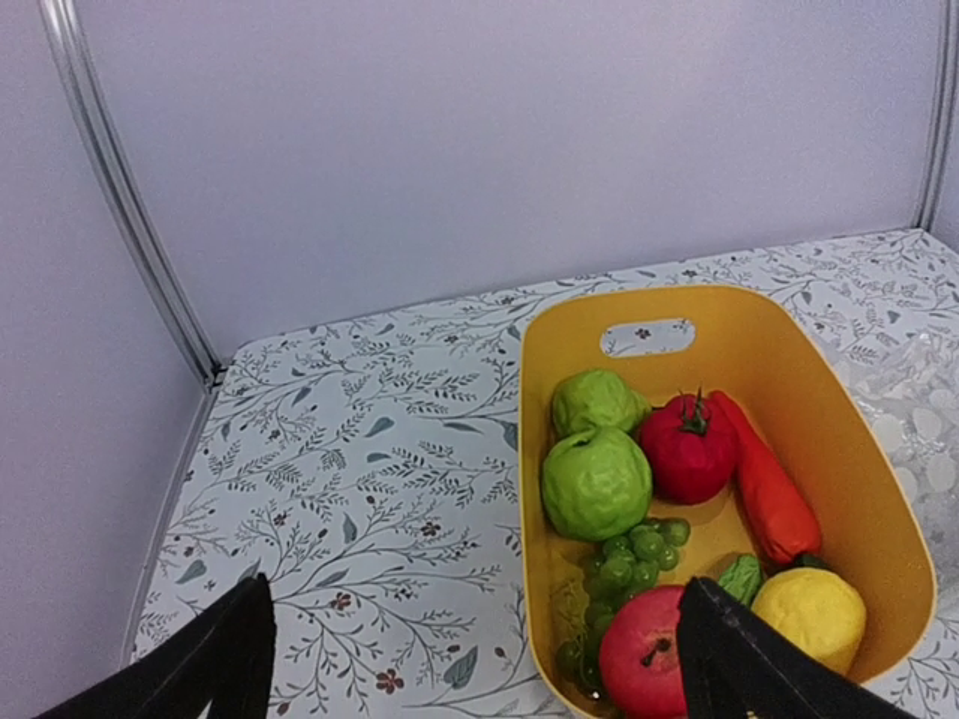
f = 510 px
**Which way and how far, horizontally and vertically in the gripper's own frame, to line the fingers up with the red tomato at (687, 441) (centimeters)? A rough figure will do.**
It's 14 cm right and 11 cm down in the gripper's frame.

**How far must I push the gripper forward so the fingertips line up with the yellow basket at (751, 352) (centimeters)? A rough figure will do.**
About 28 cm.

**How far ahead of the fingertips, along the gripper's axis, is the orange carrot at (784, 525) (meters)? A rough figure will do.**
The orange carrot at (784, 525): 0.15 m.

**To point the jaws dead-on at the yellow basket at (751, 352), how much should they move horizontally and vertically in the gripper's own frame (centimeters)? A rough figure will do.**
Move 23 cm right and 8 cm down.

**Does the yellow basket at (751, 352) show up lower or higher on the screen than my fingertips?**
The yellow basket at (751, 352) is higher in the image.

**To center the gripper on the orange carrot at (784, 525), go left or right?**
Right, I think.

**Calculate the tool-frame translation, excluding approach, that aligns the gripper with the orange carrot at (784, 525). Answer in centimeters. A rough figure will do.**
Shift 20 cm right and 14 cm down.

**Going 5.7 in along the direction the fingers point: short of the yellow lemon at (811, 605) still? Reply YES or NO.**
NO

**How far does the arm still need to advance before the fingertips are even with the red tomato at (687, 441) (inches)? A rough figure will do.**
About 8 in along the axis.

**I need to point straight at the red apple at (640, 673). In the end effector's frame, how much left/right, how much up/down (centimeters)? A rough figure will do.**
The in-plane displacement from the gripper axis to the red apple at (640, 673) amounts to 7 cm right and 12 cm down.

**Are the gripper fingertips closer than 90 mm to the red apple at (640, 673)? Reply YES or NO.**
NO

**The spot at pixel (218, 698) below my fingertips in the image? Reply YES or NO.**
YES.

